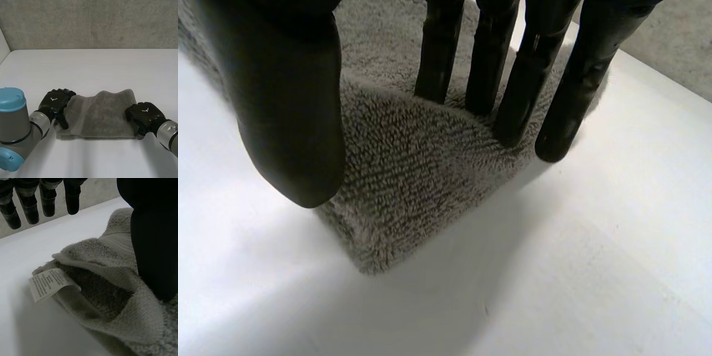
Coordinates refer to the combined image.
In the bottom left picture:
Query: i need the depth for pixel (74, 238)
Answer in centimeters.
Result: about 52.0 centimeters
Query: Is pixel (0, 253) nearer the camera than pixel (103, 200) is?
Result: yes
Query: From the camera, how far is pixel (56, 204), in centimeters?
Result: about 68.3 centimeters
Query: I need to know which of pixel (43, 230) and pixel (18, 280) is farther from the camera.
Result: pixel (43, 230)
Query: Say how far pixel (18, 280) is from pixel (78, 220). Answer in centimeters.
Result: about 39.1 centimeters
